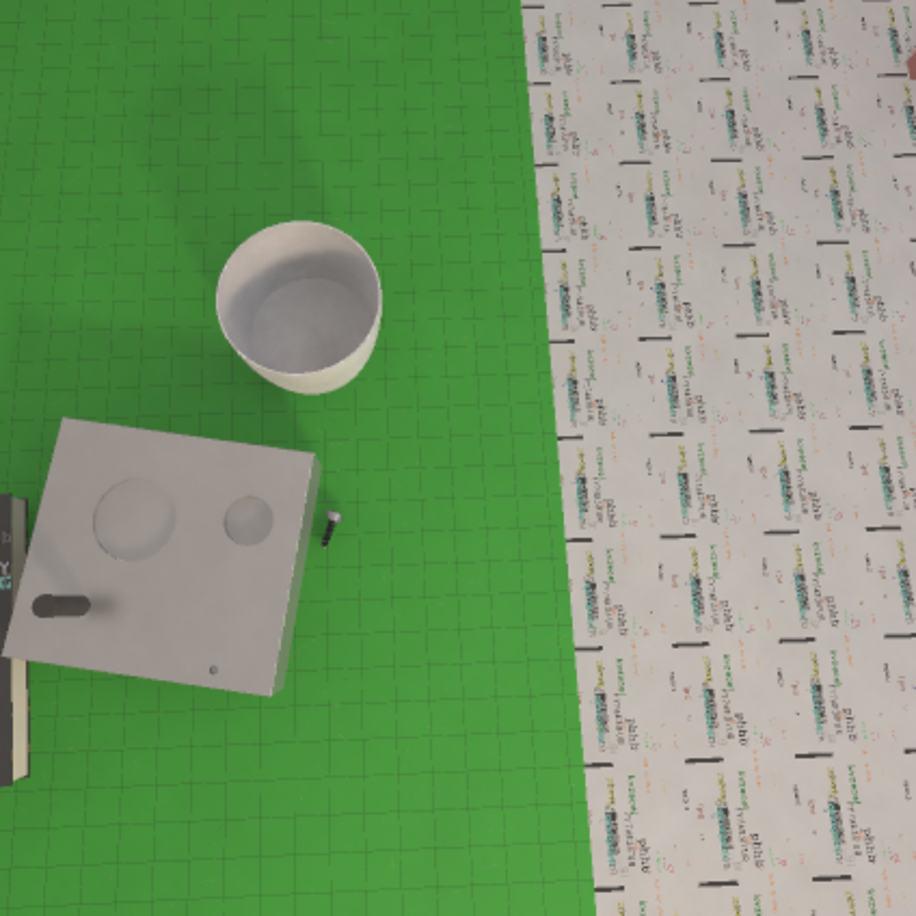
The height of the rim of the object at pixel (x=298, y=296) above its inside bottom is 6.8 cm.
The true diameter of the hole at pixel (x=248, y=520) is 3.0 cm.
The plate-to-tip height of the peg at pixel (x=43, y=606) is 4.8 cm.
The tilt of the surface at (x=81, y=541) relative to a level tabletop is 1 degree.
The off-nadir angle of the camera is 11 degrees.
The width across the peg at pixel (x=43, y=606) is 1.2 cm.
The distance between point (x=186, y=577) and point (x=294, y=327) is 18.4 cm.
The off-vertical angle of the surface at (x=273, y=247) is 4 degrees.
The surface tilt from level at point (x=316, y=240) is 86 degrees.
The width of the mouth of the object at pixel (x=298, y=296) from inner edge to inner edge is 9.8 cm.
